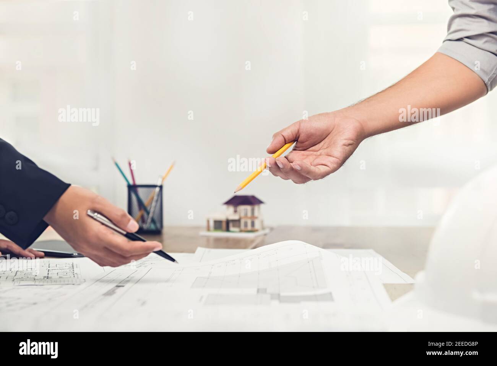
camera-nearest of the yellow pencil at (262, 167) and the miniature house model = The yellow pencil
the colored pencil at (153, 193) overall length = 16.8 centimeters
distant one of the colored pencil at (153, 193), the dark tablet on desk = The colored pencil
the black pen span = 13.8 centimeters
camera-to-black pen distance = 89.5 centimeters
